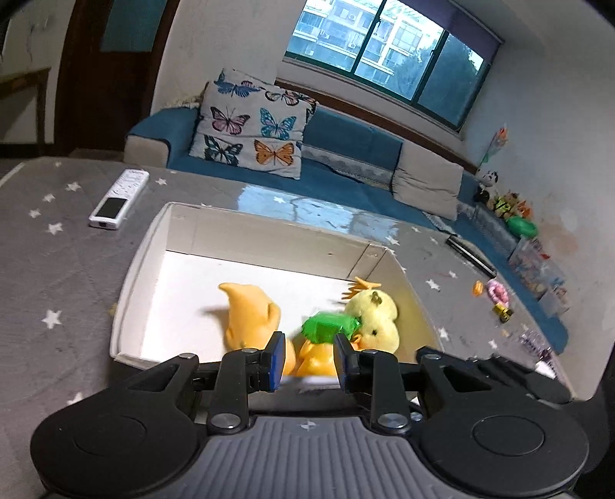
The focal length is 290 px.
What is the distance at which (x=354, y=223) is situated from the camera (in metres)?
0.55

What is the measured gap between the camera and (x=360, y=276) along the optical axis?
1.278ft

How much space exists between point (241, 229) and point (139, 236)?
142 millimetres

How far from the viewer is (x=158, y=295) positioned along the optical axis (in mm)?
261

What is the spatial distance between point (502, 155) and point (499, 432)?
2852 mm

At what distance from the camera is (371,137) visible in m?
1.77

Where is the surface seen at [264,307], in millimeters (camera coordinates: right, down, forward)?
(-40, 32, 243)

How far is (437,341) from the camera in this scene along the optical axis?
264mm

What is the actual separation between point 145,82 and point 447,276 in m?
2.02

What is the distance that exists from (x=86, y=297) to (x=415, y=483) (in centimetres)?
31.0

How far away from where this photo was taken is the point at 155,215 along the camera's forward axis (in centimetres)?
36.1

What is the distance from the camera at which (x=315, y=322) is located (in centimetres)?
24.6

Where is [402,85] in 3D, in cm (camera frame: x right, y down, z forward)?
(89.7, -180.1, 224.3)

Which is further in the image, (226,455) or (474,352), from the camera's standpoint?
(474,352)

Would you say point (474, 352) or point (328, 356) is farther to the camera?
point (474, 352)

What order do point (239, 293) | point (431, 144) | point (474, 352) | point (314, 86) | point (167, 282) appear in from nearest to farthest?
point (239, 293) → point (167, 282) → point (474, 352) → point (314, 86) → point (431, 144)

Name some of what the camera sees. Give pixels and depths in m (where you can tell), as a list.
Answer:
- fluffy yellow chick plush (374, 318): 0.285 m
- green wrapped packet (326, 326): 0.241 m
- orange rubber toy (250, 311): 0.240 m
- grey table (57, 269)
- shallow white cardboard box (245, 237): 0.321 m
- white remote (120, 199): 0.334 m

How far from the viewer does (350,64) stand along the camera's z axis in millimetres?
2060
